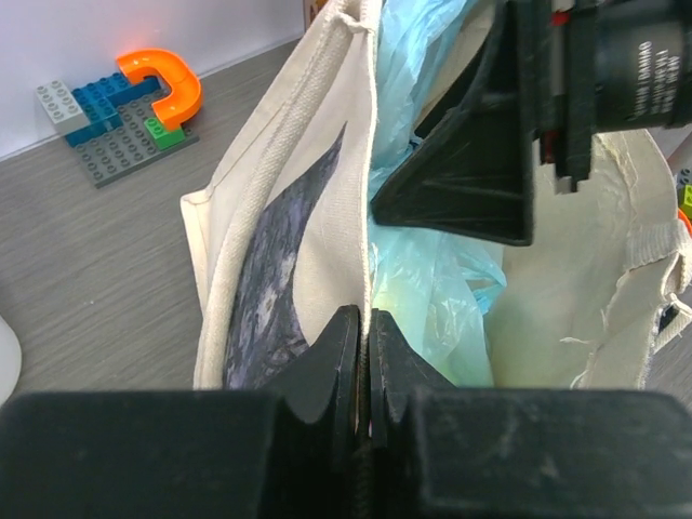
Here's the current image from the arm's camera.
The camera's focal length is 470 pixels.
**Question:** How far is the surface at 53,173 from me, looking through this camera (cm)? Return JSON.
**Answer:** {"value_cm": 54.6}

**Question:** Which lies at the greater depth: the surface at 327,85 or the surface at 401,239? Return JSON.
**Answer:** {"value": "surface at 401,239"}

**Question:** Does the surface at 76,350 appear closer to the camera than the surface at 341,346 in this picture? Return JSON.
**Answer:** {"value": false}

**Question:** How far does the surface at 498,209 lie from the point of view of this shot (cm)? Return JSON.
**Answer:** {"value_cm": 20.5}

